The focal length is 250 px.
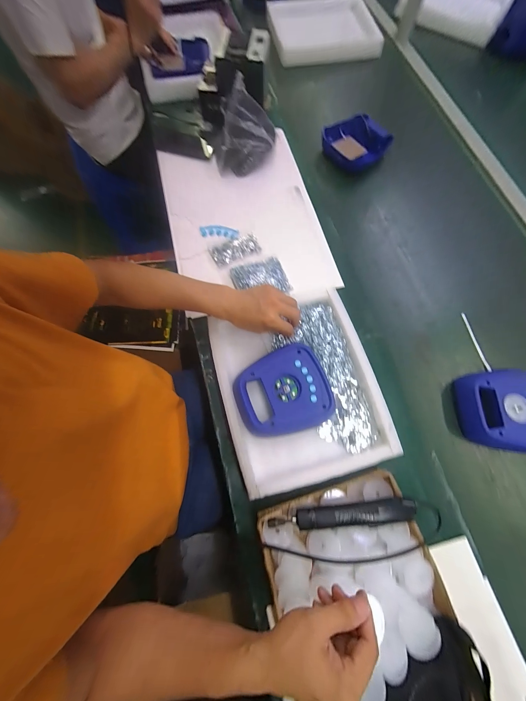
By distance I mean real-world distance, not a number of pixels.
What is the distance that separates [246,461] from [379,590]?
0.924 ft

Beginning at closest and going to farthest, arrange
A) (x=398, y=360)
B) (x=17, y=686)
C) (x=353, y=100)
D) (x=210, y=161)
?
(x=17, y=686), (x=398, y=360), (x=210, y=161), (x=353, y=100)

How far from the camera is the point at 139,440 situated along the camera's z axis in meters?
0.40

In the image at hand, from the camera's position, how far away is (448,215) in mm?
692

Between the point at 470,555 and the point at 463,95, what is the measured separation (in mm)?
1419

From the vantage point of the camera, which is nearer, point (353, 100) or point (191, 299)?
point (191, 299)

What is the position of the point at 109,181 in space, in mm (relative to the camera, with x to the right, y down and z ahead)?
(-722, -793, 1164)

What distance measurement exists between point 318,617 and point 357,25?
1627 millimetres

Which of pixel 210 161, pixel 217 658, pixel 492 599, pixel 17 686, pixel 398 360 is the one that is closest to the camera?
pixel 17 686

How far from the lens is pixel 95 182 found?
1.21 metres

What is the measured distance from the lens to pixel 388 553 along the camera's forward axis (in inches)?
15.67

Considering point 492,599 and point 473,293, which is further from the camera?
point 473,293

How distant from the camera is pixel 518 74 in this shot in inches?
33.14

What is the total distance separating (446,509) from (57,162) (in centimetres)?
266.6

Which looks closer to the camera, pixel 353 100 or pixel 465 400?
pixel 465 400

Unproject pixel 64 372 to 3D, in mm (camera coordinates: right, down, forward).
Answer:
(-250, 27, 311)

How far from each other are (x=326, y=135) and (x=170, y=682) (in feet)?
3.74

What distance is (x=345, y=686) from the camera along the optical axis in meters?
0.24

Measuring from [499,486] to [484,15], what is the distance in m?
1.44

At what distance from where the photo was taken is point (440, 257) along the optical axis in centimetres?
73.8

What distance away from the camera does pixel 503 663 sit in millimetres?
380

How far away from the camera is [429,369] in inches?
22.47

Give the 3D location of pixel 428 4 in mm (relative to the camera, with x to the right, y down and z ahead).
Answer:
(553, -1160, 831)
